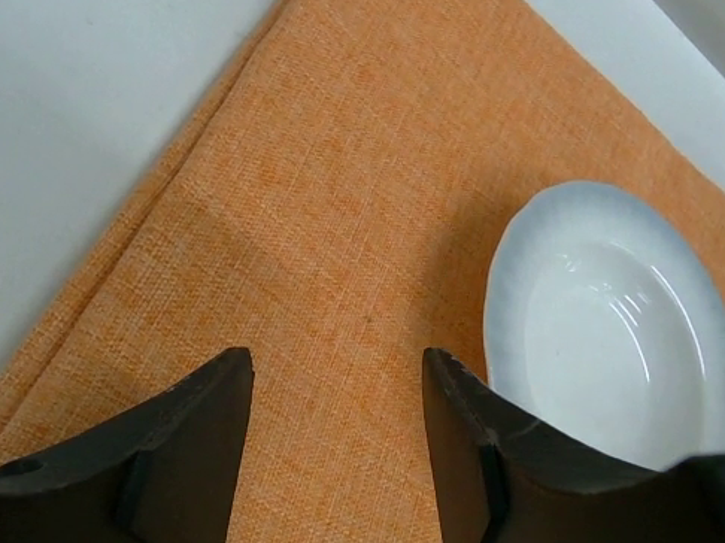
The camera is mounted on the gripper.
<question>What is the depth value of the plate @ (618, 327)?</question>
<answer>Approximately 30.0 centimetres.</answer>
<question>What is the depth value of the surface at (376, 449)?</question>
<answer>Approximately 22.0 centimetres.</answer>
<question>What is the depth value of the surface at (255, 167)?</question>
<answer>Approximately 22.2 centimetres.</answer>
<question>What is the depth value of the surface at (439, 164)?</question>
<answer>Approximately 28.0 centimetres.</answer>
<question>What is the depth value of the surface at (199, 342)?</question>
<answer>Approximately 19.4 centimetres.</answer>
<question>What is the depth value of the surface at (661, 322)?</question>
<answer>Approximately 30.4 centimetres.</answer>
